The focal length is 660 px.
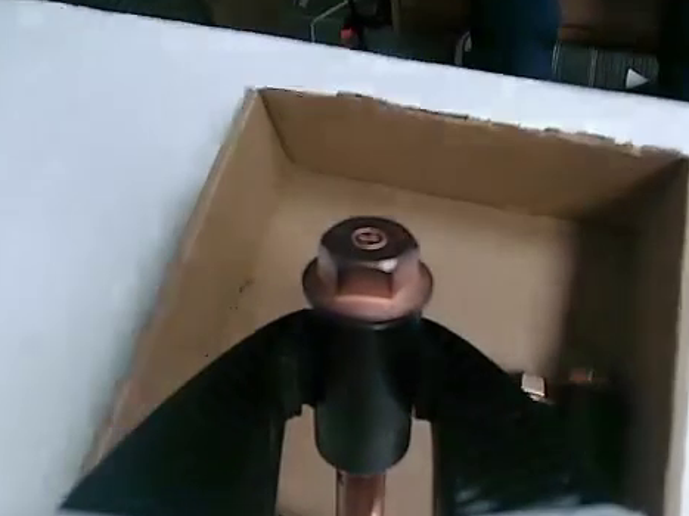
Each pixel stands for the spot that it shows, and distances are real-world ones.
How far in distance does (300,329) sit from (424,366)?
2.4 cm

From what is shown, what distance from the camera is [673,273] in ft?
0.679

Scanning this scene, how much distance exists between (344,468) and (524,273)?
0.494 feet

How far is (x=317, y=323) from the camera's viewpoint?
4.71 inches

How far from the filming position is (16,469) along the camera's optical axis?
259 millimetres

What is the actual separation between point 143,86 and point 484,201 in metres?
0.188

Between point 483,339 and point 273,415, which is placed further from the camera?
point 483,339

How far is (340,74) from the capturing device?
334 mm

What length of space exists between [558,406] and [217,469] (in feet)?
0.545

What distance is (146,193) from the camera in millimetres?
313

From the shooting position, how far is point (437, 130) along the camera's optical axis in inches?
9.67

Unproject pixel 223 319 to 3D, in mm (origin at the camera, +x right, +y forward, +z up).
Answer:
(-46, 257, -23)

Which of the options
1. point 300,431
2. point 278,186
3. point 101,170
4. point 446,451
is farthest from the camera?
point 101,170

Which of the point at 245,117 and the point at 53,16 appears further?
the point at 53,16

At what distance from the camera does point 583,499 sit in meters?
0.083

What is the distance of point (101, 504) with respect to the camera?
0.083m

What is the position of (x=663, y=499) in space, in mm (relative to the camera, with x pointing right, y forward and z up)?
(84, 173, -64)

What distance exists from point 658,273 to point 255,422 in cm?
17.0

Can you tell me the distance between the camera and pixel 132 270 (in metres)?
0.294

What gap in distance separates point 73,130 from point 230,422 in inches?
11.00

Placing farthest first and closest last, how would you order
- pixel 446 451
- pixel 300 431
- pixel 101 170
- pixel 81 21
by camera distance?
pixel 81 21 > pixel 101 170 > pixel 300 431 > pixel 446 451

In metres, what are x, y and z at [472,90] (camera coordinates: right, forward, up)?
(0.062, 0.317, 0.081)
